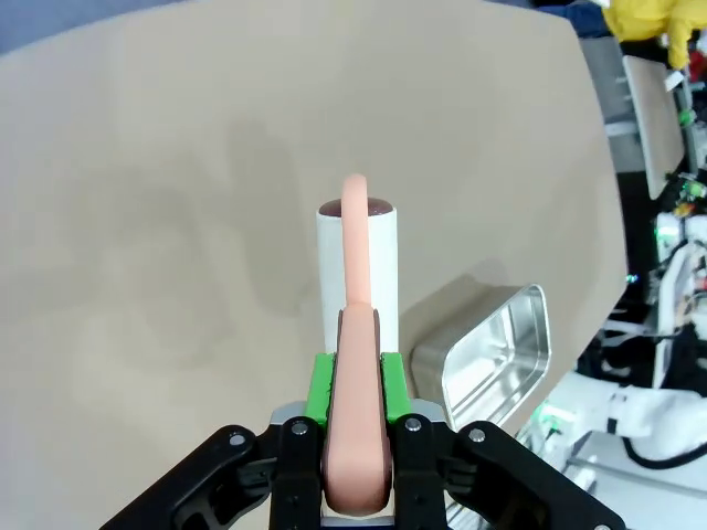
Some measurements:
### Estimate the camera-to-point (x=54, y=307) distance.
0.215 meters

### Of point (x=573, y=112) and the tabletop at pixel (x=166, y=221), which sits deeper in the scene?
Point (x=573, y=112)

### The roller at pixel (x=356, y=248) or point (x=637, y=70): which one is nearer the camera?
The roller at pixel (x=356, y=248)

